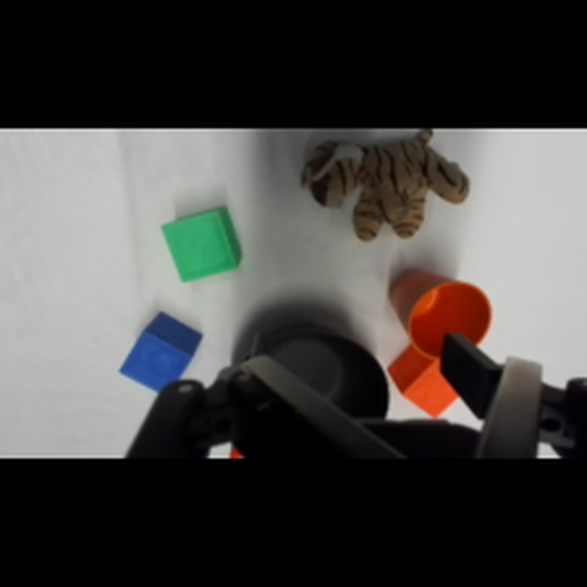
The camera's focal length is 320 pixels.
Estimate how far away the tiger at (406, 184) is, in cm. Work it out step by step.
Physical span ≈ 12.7 cm
Edges: (314, 197), (465, 176)
Apparent span = √((465 - 314)² + (197 - 176)²) = 152 px
Depth = focal length × physical span / apparent span = 320 × 12.7 / 152 = 26.7 cm
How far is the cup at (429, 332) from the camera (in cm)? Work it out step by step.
Physical span ≈ 13.6 cm
Edges: (401, 393), (453, 281)
Apparent span = √((453 - 401)² + (393 - 281)²) = 123 px
Depth = focal length × physical span / apparent span = 320 × 13.6 / 123 = 35.4 cm
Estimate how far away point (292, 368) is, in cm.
38.6
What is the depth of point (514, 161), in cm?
33.5
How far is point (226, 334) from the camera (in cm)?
37.5
